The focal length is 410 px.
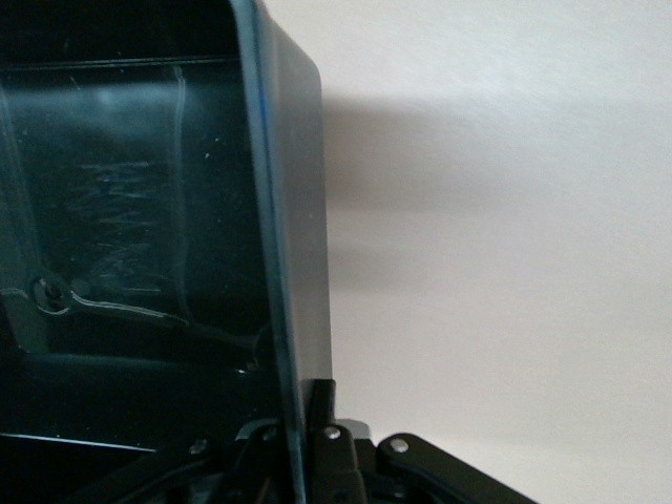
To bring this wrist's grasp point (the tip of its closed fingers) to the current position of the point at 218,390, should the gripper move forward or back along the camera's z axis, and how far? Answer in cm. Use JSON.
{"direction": "forward", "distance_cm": 8.8}

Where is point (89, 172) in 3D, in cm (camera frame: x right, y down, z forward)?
(-13.7, -4.4, 22.1)

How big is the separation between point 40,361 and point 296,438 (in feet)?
0.81

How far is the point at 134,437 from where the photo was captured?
0.859ft

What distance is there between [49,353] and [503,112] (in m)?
0.33

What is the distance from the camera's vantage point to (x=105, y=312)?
253 millimetres

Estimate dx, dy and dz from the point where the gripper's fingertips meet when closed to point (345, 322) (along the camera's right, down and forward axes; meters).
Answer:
(0.016, -0.006, 0.150)

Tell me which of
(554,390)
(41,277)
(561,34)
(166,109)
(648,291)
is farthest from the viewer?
(554,390)

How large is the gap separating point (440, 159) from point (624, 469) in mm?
292

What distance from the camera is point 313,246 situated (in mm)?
142

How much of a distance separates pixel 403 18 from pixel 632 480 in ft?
1.27

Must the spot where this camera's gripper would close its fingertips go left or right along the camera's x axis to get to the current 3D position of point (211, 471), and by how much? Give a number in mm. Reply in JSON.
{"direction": "left", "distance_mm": 22}

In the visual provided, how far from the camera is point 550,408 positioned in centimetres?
31.4

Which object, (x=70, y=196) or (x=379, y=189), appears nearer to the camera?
(x=70, y=196)

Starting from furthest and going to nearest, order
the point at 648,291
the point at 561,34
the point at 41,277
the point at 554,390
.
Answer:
1. the point at 554,390
2. the point at 648,291
3. the point at 41,277
4. the point at 561,34

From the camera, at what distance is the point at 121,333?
25.6 centimetres

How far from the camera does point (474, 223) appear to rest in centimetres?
27.3

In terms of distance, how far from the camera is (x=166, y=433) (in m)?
0.26

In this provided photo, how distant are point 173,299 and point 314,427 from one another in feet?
0.50

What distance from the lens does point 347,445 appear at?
11.1 centimetres

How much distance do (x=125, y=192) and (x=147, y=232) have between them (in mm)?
24

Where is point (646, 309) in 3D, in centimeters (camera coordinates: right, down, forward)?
(21.1, 3.8, 27.6)

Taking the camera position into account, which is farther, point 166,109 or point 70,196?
point 70,196

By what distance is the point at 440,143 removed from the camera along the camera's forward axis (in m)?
0.26

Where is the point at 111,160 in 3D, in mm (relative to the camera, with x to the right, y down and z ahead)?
(-122, -50, 216)

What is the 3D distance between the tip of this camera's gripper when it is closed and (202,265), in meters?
0.11

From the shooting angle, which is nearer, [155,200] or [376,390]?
[155,200]
